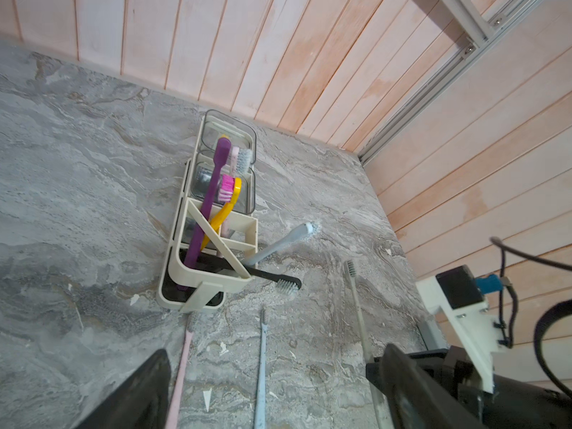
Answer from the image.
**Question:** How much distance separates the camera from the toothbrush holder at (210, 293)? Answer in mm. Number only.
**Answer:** 236

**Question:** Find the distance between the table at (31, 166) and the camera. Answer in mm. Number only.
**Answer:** 276

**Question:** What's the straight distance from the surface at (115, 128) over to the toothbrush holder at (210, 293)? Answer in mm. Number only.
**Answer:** 300

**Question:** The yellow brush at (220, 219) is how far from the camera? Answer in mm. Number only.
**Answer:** 222

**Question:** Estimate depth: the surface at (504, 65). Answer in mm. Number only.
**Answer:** 567

